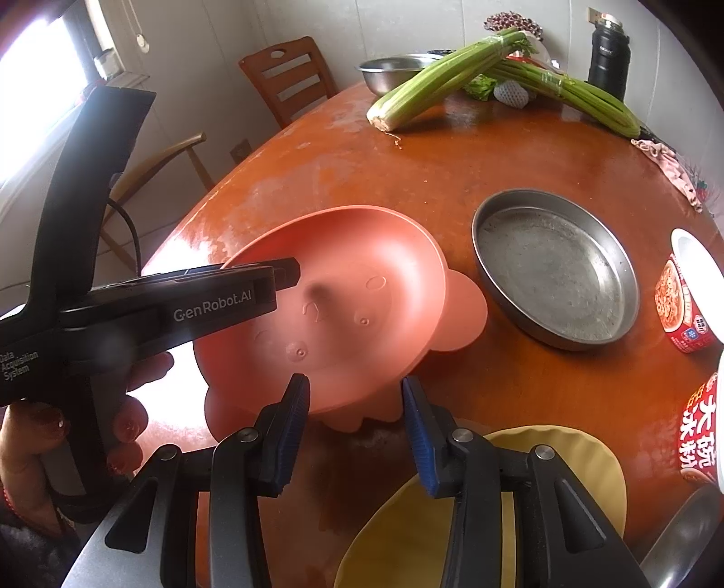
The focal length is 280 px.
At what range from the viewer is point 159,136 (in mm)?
631

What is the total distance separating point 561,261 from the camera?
0.17 meters

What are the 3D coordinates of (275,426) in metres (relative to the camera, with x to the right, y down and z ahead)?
(-0.026, 0.037, 0.080)

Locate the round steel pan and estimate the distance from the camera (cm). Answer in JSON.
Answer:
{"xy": [556, 271], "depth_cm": 16.1}

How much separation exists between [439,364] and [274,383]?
0.09m

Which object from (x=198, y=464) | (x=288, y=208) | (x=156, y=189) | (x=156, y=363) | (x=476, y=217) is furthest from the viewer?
(x=156, y=189)

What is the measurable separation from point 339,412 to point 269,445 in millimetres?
47

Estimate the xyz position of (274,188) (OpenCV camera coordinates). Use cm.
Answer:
(-8.7, -12.9, 26.9)

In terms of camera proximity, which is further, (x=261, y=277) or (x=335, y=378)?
(x=335, y=378)

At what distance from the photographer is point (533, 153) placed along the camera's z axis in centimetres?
24.5

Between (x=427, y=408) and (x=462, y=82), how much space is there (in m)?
0.41

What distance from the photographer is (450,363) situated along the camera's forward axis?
0.15 metres

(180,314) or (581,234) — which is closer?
(180,314)

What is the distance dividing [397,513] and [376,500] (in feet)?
0.09

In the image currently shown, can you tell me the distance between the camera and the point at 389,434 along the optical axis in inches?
5.26

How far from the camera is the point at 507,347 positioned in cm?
14.5

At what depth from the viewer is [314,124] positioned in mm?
356

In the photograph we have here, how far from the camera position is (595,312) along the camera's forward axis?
14.0 cm

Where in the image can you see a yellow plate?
[565, 457]
